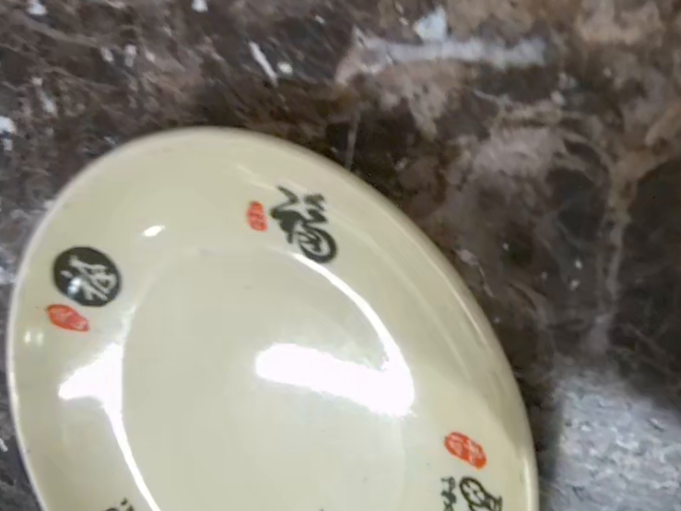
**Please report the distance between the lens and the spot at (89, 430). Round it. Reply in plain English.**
I'd say 19 cm.

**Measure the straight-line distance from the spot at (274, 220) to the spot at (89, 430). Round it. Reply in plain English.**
Roughly 9 cm.

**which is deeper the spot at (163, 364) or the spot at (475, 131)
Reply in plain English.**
Farther: the spot at (163, 364)

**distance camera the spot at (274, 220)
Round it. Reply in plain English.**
Looks like 15 cm.

